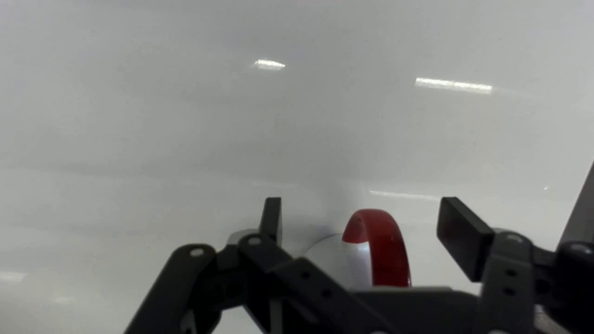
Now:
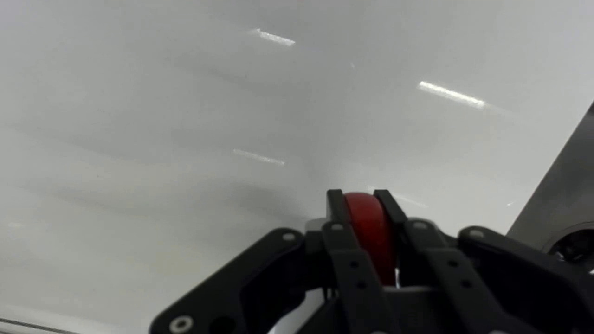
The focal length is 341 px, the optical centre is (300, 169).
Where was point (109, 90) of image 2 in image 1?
[149, 165]
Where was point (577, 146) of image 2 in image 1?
out of view
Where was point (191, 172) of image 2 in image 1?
[237, 226]
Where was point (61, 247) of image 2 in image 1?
[124, 321]
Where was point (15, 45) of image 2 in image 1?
[58, 140]
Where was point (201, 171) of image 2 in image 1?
[247, 224]
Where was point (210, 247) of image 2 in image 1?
hidden
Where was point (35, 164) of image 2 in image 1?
[89, 247]
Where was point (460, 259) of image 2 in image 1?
on the gripper
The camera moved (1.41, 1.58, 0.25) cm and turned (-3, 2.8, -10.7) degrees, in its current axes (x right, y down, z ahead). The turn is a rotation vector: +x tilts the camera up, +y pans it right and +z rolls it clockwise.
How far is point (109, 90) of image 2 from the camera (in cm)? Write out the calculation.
Match in image 1: (149, 165)
Lens distortion: small
With the camera's turn undone = (149, 165) rotated by (3, -2.8, 10.7) degrees = (133, 117)
Shift in y = 117 - 90 = 27 px
Pixels from centre = 117 - 169 = -52 px
Depth = (focal length · move down - pixels from centre · move ahead) / shift = (341 · 1.58 - (-52) · 0.25) / 27 = (538.78 - (-13)) / 27 = 551.78 / 27 = 20.4 cm
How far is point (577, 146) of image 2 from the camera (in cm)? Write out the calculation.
Match in image 1: out of view, so can't triangulate
Depth by eye ≈ 40.7 cm
